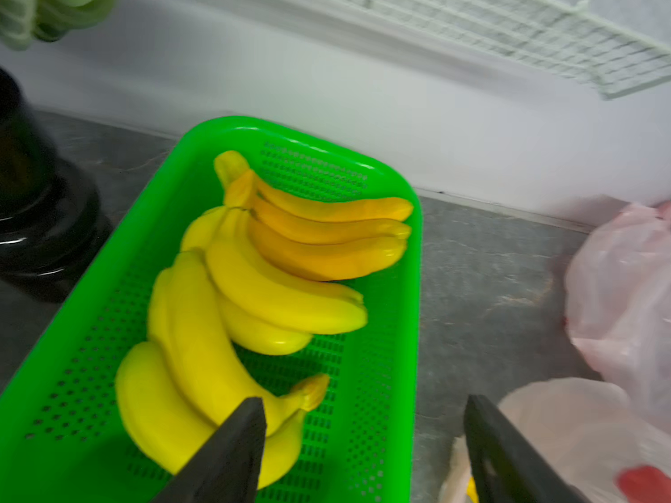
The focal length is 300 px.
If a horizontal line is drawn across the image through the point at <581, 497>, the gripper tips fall above it.
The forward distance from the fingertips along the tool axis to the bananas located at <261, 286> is 15.7 centimeters.
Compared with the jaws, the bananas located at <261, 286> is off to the left.
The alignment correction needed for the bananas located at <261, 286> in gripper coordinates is 8.5 centimeters to the left and 6.2 centimeters down.
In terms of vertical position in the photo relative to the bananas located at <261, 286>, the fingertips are further down.
